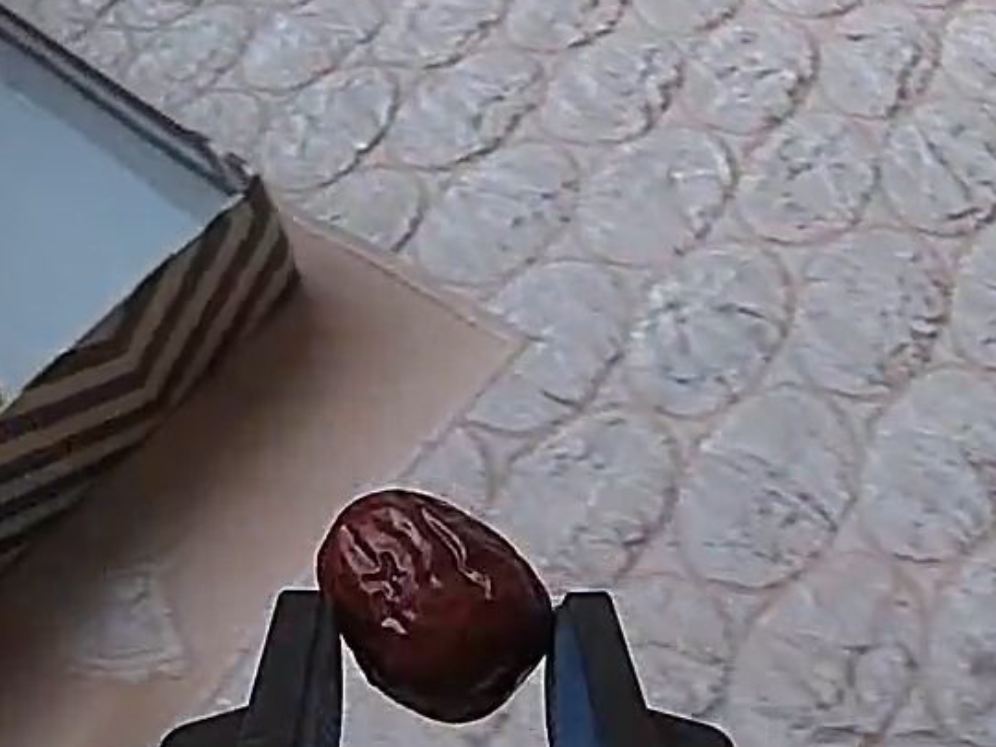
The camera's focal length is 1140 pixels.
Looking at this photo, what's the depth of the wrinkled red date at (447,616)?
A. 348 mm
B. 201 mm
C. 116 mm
C
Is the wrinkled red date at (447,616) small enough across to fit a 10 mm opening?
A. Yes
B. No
B
